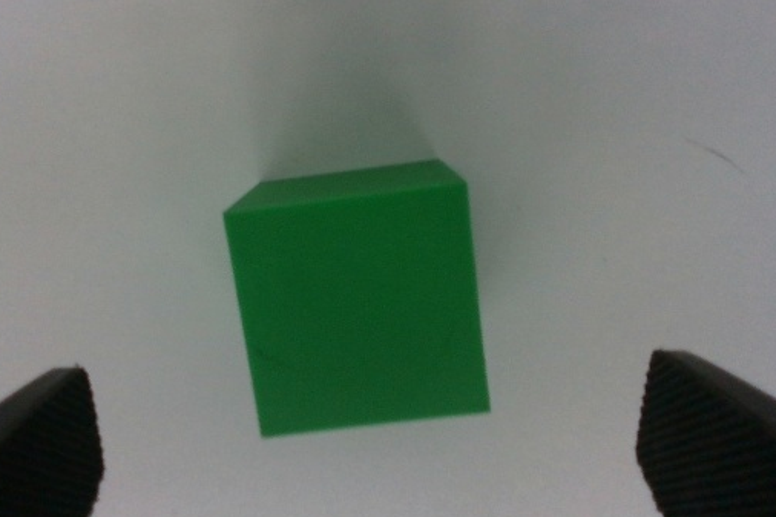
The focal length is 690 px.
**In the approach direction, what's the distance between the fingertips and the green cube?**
2.8 cm

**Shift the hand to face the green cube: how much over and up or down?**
left 0.4 cm, up 2.4 cm

